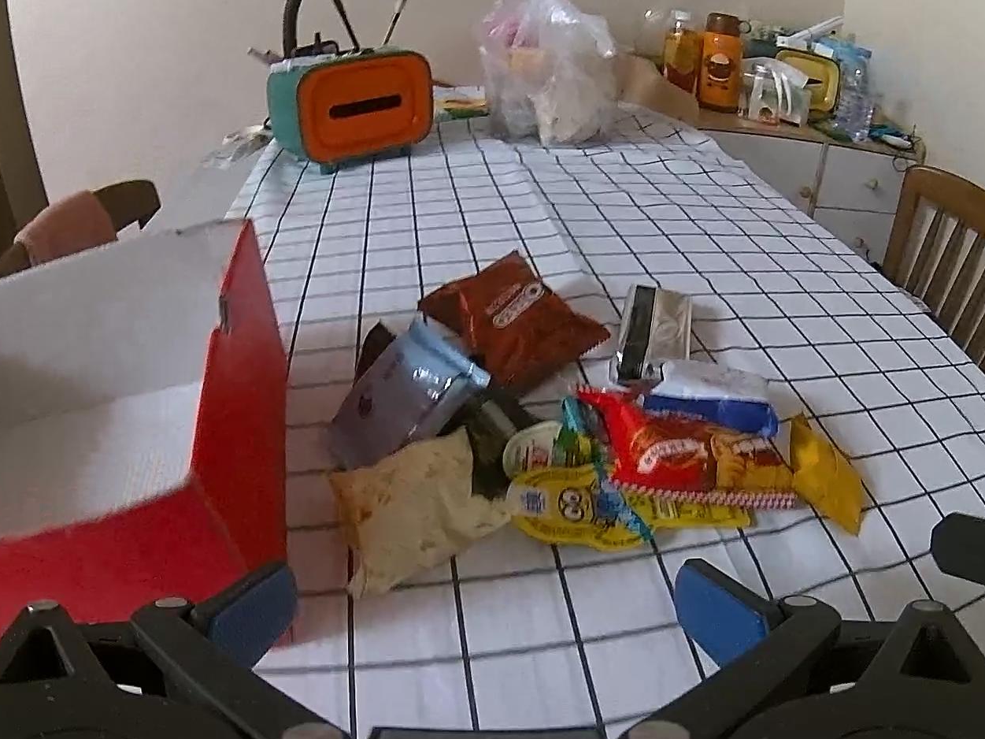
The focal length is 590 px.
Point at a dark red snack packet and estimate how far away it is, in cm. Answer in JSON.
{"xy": [516, 326], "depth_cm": 34.8}
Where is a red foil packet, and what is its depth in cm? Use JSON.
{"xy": [665, 454], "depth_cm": 25.0}
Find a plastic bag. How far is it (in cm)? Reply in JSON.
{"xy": [547, 56], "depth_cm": 65.5}
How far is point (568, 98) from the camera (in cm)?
69.9
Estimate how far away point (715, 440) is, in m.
0.256
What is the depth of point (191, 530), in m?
0.166
